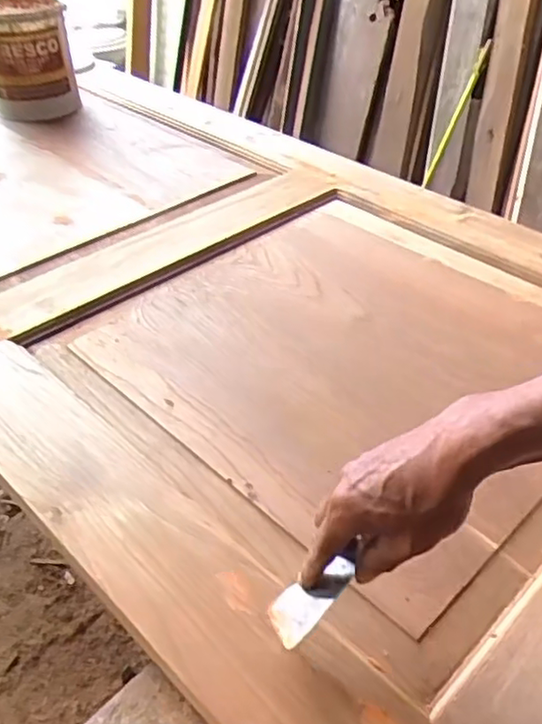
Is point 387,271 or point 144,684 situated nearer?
point 144,684

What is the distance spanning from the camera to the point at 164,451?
0.662 meters

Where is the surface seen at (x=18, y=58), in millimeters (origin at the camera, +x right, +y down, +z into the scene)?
(-496, -594, 1323)

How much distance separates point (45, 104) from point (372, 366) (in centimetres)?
100.2

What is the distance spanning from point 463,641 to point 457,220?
683 mm

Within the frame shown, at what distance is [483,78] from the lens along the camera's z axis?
6.775ft

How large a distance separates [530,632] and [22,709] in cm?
110.2

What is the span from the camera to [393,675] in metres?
0.482

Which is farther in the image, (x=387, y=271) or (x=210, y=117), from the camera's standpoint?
(x=210, y=117)

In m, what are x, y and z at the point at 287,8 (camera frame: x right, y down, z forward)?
(0.066, -1.344, 2.530)

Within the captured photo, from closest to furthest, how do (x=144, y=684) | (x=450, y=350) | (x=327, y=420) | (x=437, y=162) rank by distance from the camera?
(x=144, y=684), (x=327, y=420), (x=450, y=350), (x=437, y=162)

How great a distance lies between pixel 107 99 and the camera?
148.3cm

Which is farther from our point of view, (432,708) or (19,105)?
(19,105)

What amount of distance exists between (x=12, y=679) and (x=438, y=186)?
1.874 m

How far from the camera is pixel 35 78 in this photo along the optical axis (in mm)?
1349

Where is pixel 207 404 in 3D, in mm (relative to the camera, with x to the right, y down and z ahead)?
(-69, 46, 708)

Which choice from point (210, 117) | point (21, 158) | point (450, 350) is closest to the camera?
point (450, 350)

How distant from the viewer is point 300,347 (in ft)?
2.554

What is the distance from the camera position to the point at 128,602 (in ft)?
1.734

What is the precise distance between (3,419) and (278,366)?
0.982 ft

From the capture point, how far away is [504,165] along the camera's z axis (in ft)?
7.131

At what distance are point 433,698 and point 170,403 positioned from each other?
391 millimetres

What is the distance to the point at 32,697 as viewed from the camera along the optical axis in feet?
4.110
